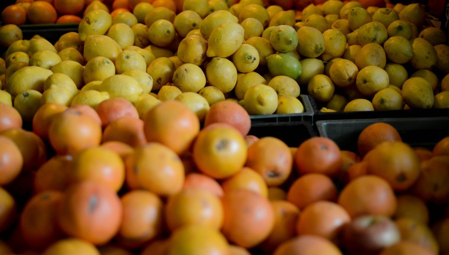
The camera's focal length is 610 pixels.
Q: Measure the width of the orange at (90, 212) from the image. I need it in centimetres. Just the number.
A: 8.3
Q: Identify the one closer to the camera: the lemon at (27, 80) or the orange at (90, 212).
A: orange
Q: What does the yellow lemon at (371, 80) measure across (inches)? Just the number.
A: 2.2
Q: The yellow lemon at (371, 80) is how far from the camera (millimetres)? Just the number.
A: 1258
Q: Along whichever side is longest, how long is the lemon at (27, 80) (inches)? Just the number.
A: 3.8
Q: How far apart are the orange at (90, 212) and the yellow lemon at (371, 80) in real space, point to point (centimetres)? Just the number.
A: 70.2
